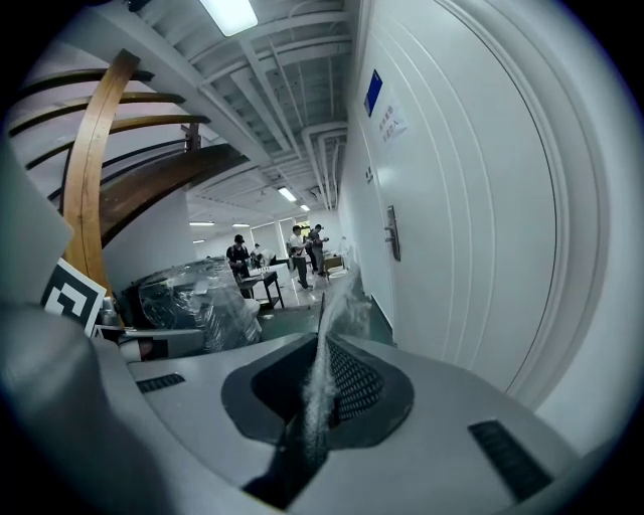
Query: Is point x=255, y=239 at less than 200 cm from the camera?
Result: No.
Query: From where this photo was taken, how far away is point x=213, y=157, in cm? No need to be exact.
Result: 107 cm.
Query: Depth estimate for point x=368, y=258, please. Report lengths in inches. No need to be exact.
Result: 73 in.
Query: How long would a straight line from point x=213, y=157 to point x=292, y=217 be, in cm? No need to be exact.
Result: 293 cm.
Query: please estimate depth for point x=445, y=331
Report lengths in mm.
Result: 477 mm.
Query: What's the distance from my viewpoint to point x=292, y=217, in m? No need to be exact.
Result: 3.99 m.
